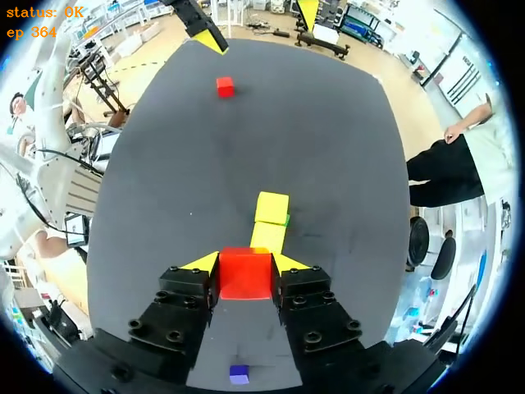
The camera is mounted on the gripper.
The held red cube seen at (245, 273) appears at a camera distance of 95 mm.
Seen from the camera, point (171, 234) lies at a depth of 246 mm.
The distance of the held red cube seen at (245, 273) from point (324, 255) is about 203 mm.
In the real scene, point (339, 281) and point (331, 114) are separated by 330 mm, point to point.
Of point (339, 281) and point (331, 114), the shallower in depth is point (339, 281).
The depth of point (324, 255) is 248 mm.
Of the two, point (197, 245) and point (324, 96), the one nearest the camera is point (197, 245).
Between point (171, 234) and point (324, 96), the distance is 420 mm.
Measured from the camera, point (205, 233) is 250 mm away.
